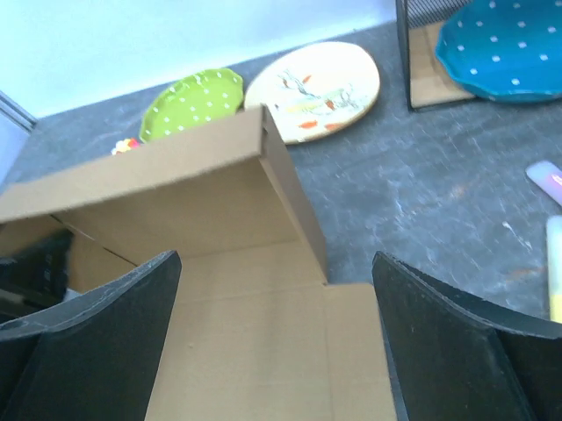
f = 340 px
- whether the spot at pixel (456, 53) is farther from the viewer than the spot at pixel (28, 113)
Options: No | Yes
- No
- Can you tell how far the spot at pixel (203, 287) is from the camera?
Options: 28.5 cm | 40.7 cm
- 40.7 cm
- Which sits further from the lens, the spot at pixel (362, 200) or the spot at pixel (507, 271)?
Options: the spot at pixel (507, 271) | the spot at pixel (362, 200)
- the spot at pixel (362, 200)
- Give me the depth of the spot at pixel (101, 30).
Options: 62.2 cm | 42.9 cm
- 62.2 cm
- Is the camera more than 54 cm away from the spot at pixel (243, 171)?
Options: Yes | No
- No
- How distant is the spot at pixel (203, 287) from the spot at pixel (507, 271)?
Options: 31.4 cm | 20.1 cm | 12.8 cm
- 31.4 cm
